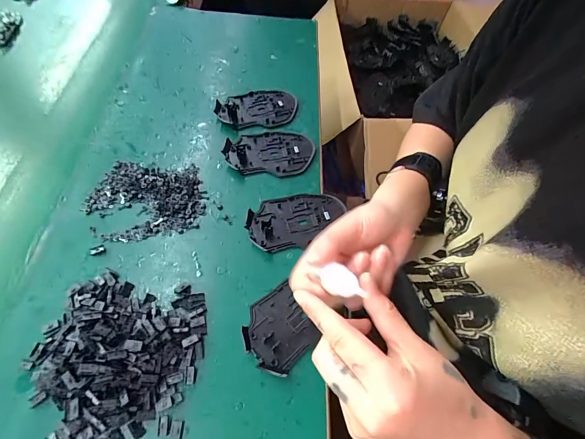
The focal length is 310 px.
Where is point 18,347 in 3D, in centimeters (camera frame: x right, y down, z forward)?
(-23.9, 11.2, 27.3)

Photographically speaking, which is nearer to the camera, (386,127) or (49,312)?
(49,312)

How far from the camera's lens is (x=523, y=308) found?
0.22 meters

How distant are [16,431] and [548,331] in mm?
400

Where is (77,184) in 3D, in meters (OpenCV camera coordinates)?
(-0.248, -0.041, 0.361)

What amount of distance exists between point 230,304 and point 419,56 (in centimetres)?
87.7

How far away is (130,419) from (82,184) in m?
0.26

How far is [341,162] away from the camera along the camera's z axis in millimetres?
722

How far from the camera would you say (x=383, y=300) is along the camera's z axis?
0.22 meters

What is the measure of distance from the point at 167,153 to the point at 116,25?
0.971ft

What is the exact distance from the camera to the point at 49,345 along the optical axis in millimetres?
271

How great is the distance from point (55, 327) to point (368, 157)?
1.852 ft

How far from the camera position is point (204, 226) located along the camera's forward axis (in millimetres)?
348

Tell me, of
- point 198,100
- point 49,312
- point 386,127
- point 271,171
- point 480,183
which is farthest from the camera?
point 386,127

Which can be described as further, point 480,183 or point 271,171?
point 271,171

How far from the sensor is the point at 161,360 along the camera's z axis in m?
0.27

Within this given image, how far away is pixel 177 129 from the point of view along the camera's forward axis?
418mm

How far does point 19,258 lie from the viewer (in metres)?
0.32

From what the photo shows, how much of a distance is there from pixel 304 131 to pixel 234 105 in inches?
4.21

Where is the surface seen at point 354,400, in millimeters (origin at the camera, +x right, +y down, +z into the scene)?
(38, 109, 189)

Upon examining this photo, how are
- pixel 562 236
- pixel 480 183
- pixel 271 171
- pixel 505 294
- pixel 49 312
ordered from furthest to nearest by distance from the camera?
pixel 271 171 → pixel 49 312 → pixel 480 183 → pixel 505 294 → pixel 562 236

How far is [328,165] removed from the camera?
71.6cm

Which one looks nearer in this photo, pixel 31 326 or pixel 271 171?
pixel 31 326
